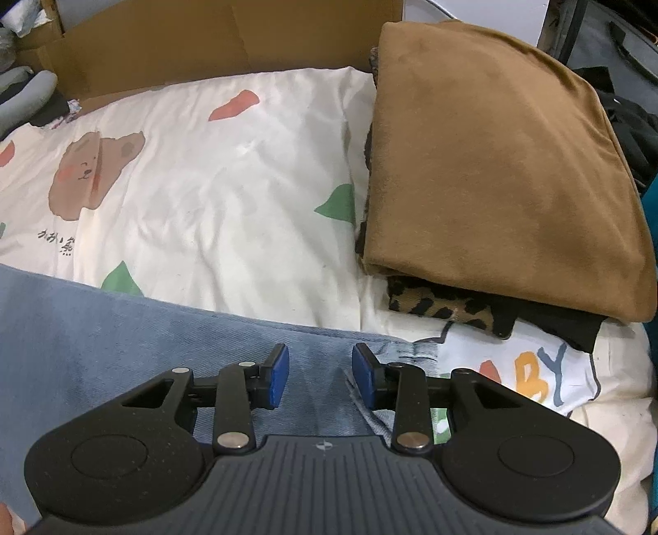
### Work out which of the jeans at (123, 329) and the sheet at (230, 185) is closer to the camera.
The jeans.

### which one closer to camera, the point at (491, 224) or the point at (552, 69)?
The point at (491, 224).

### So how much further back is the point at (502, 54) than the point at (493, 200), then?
37mm.

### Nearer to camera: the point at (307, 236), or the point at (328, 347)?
The point at (328, 347).

